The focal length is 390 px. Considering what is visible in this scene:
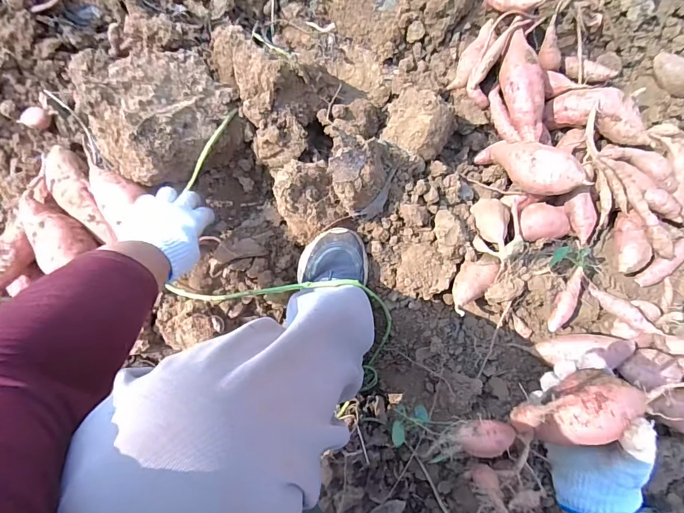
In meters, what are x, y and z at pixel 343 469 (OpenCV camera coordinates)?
(0.005, 0.339, 0.623)

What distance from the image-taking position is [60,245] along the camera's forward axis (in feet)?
1.867

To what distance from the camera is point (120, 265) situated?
398 mm

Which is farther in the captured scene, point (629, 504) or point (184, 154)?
point (184, 154)

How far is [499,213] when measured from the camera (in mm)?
573

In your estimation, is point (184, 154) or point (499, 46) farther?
point (499, 46)

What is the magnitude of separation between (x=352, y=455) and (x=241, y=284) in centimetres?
31.4

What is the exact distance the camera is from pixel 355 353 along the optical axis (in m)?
0.514

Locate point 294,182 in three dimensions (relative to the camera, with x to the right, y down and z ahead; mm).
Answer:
(-61, -97, 531)

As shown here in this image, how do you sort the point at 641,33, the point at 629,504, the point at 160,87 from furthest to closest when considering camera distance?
the point at 641,33
the point at 160,87
the point at 629,504

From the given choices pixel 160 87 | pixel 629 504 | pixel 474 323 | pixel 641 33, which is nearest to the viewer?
pixel 629 504

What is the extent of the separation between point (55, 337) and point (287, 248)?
0.356 metres

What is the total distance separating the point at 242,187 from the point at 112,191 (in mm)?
179

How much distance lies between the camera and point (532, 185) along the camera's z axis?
1.939 ft

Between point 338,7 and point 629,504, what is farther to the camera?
point 338,7

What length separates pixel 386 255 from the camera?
58.9 centimetres

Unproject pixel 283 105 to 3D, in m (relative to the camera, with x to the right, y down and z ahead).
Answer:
(-0.084, -0.226, 0.603)

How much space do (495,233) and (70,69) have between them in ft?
2.303

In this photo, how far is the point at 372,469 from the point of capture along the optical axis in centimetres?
62.7

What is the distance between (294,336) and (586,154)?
1.944 ft

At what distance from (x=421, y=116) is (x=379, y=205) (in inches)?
5.86

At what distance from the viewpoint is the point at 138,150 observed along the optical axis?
53.9 cm

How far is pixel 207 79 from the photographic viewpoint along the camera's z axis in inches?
23.30
